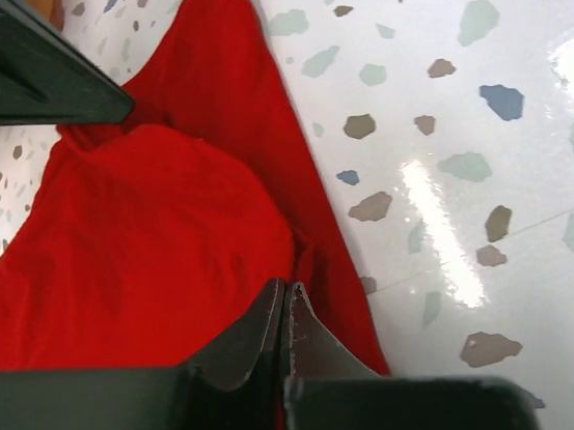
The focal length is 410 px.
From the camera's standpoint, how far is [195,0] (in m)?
0.247

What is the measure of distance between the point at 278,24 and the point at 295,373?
20.6 centimetres

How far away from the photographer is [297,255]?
7.27 inches

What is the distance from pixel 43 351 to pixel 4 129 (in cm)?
24.6

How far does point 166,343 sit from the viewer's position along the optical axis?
0.237 meters

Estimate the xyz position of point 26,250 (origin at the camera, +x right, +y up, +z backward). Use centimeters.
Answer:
(-21.1, -2.9, -33.7)

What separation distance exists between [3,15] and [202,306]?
15.3 cm

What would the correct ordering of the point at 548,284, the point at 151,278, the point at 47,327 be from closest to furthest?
1. the point at 548,284
2. the point at 151,278
3. the point at 47,327

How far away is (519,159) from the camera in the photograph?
145mm

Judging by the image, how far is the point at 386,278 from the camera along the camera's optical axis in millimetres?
168

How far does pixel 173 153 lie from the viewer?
0.221 metres

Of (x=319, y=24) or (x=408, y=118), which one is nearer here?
(x=408, y=118)

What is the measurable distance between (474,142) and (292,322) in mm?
106

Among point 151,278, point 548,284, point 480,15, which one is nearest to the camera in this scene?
point 548,284

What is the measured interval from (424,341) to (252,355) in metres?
0.098

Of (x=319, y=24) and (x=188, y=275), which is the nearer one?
(x=319, y=24)

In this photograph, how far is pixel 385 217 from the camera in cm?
17.2

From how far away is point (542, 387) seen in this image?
0.129 meters

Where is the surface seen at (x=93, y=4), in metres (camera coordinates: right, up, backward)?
(-0.165, 0.181, -0.357)

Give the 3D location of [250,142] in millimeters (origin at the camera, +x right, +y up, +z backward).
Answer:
(-19, 38, -217)

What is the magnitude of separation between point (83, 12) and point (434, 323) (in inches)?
15.21

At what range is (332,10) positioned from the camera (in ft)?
0.678
